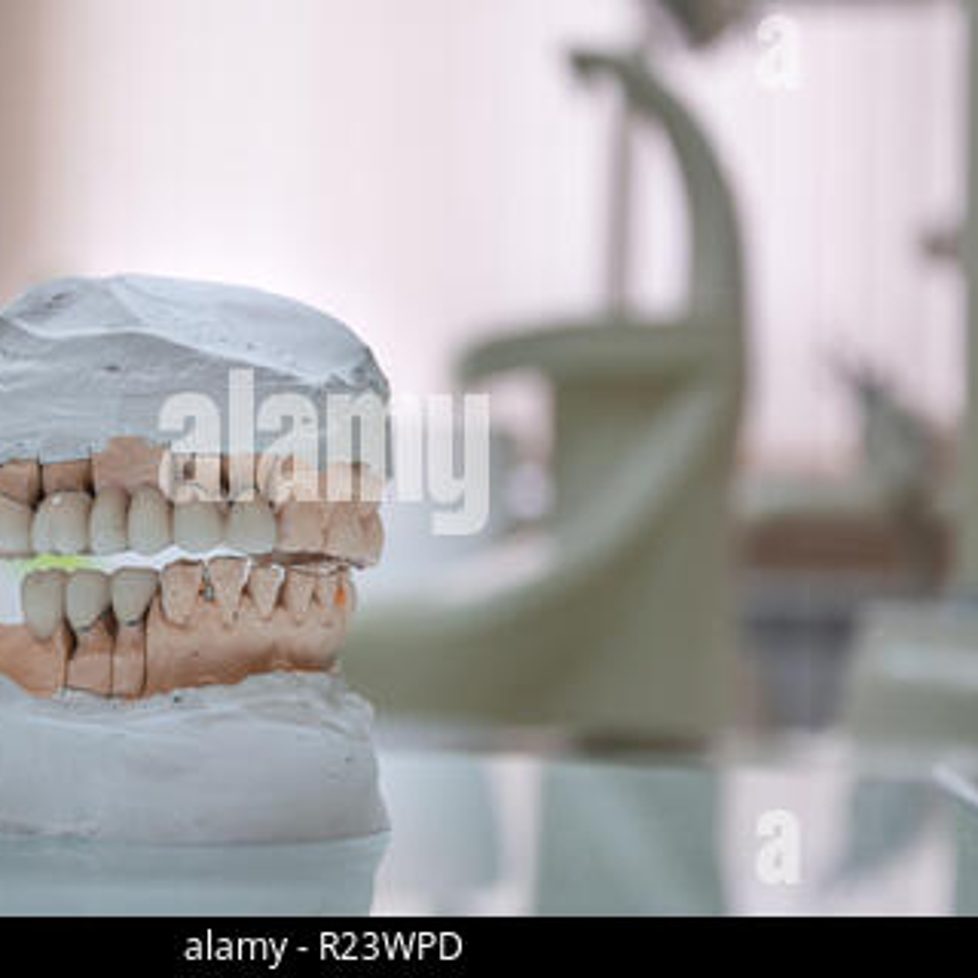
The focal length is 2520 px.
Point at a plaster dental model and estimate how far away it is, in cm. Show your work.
Pixel: (160, 569)
Edge pixels: (129, 276), (191, 838)
Apparent span = √((191 − 129)² + (838 − 276)²) = 565 px
Physical span ≈ 8.0 cm
Depth = focal length × physical span / apparent span = 2520 × 8.0 / 565 = 35.7 cm
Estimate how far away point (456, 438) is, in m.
0.384
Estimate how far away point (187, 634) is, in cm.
35.8
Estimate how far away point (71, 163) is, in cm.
51.6
